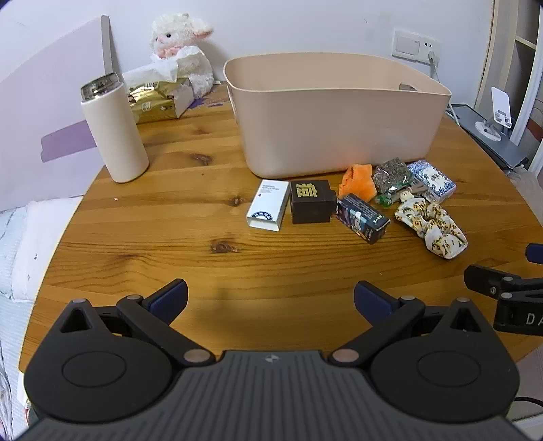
Prompt: Of the two, the spot at x=276, y=306 and the spot at x=488, y=194, which is closest to the camera?
Response: the spot at x=276, y=306

Prompt: Of the two, the spot at x=143, y=246 and the spot at x=378, y=55, which is closest to the camera?
Response: the spot at x=143, y=246

Prompt: Tell me the distance between the camera and the spot at x=116, y=226. I need it in inches.
Response: 10.6 inches

Prompt: Give the depth of the spot at x=377, y=208 relative to the camera. I need it in inches.
Response: 10.5 inches

Prompt: What's the depth of the spot at x=427, y=214 in this frame? I need it in inches.
Response: 9.4 inches

Prompt: Taking depth into account, what's the distance between the spot at x=276, y=306 and the spot at x=378, y=55? I need it in inches.
Response: 28.2 inches

